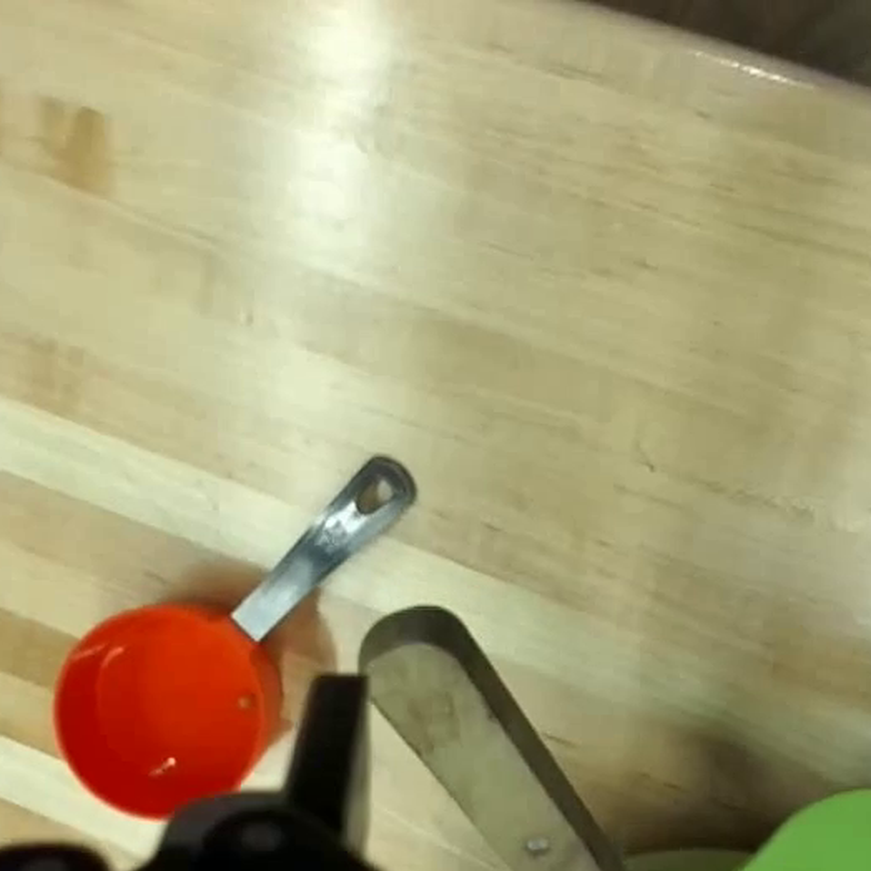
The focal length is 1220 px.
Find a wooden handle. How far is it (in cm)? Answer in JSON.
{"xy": [439, 692], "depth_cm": 28.0}
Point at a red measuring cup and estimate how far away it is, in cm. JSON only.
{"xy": [167, 695], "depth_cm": 45.1}
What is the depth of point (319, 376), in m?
0.412
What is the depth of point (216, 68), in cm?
39.2
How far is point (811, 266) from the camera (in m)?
0.369
